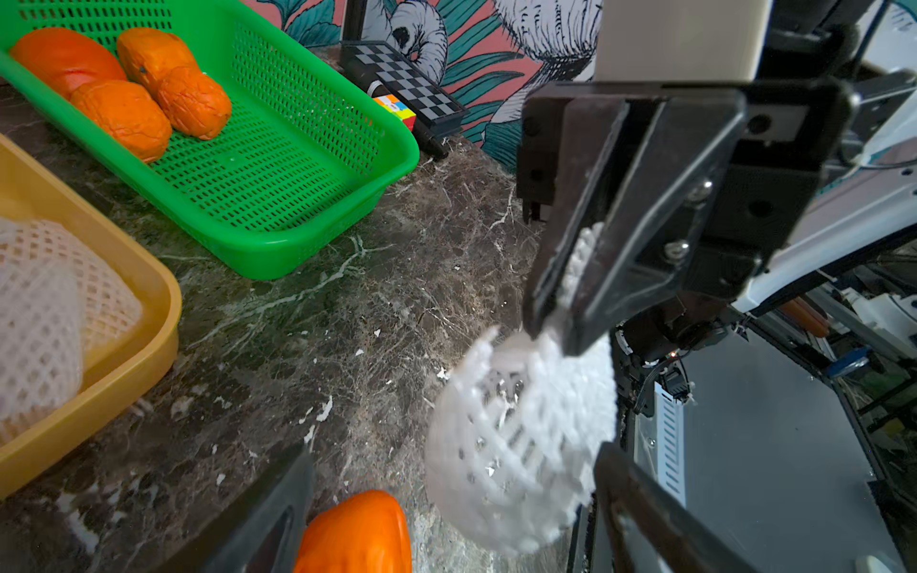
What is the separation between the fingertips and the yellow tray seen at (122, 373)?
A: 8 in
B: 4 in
A

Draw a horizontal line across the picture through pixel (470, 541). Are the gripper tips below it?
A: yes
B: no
B

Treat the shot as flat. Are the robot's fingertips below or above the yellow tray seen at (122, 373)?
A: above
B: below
B

